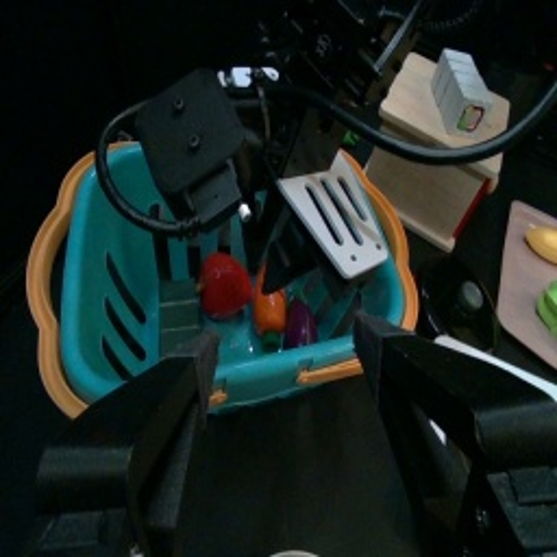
Q1. Going by depth from the camera, is point (329,460) the nearer one relative to point (40,310)?
A) No B) Yes
A1. A) No

Q2. Pick the nearer of point (386,473) and point (464,109).
A) point (386,473) B) point (464,109)
A2. A) point (386,473)

Q3. Need depth of point (320,510) from the camera.
A) 0.160 m B) 0.293 m
A3. B) 0.293 m

Q4. Depth estimate for point (7,412), please.
A) 0.296 m B) 0.137 m
A4. A) 0.296 m

